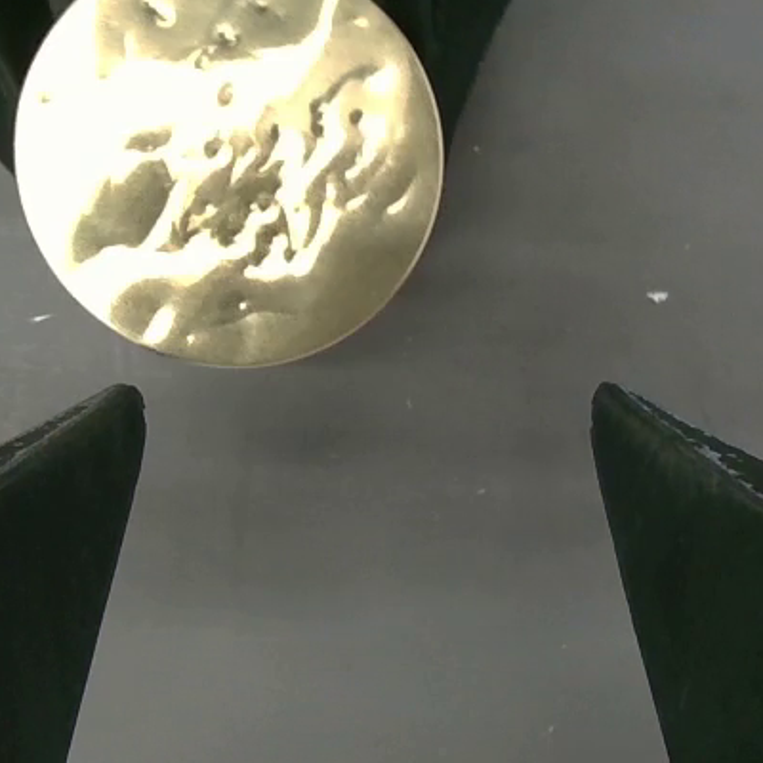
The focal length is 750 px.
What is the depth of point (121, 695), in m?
0.219
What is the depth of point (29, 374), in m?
0.209
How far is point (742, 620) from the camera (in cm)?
8.8
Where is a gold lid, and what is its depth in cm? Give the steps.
Pixel: (229, 157)
Edge pixels: (16, 154), (441, 154)
Apparent size = 441 - 16 = 425 px
True size ≈ 8.1 cm
Depth = focal length × true size / apparent size = 750 × 8.1 / 425 = 14.3 cm
